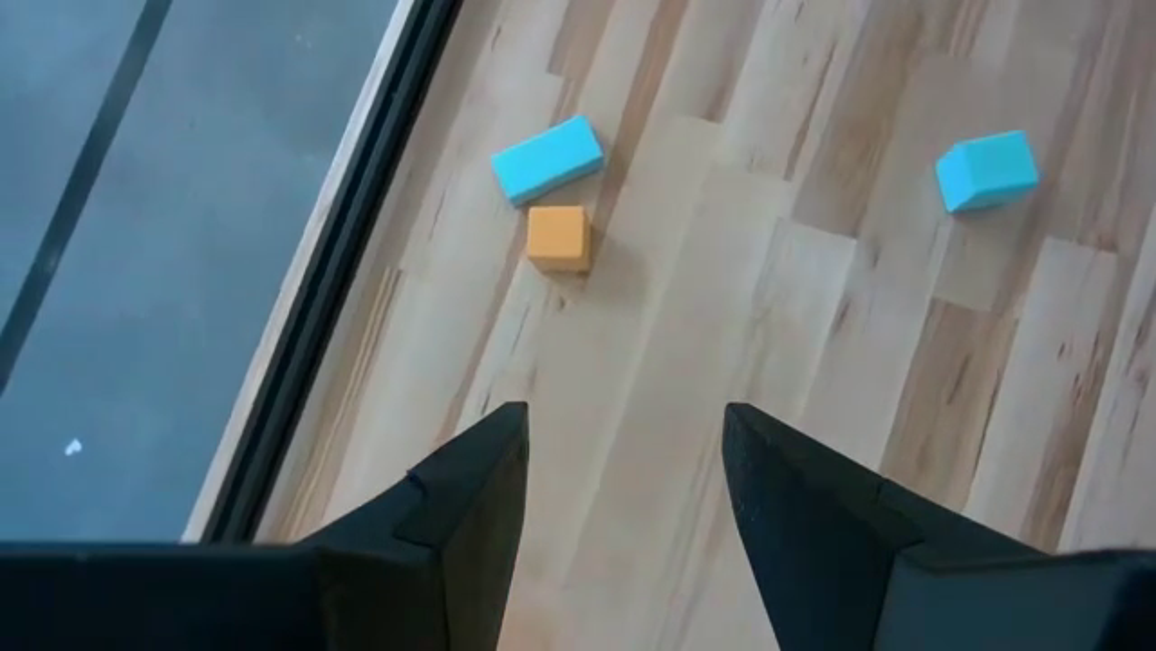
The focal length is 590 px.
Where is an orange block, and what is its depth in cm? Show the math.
Position in the image: (559, 235)
Edge pixels: (527, 237), (592, 241)
Size in pixels = √((592 − 527)² + (241 − 237)²) = 65 px
True size ≈ 3.5 cm
Depth = focal length × true size ÷ size in pixels = 590 × 3.5 ÷ 65 = 31.8 cm
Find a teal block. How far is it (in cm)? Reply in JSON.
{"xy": [548, 156], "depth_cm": 33.9}
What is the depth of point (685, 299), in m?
0.331
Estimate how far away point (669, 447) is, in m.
0.321
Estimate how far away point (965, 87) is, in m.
0.323
